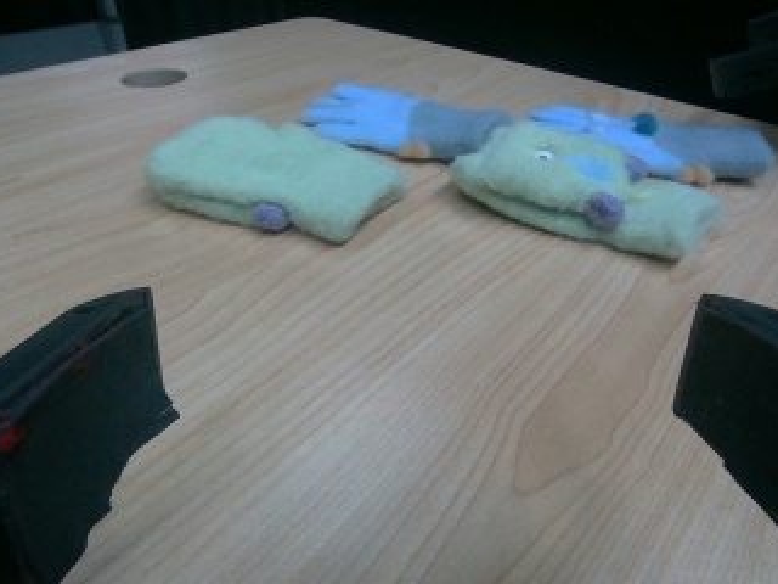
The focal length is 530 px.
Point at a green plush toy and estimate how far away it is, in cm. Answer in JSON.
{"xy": [560, 181], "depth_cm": 23.7}
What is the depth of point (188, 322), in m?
0.189
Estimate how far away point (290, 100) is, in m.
0.375
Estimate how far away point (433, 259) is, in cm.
22.6
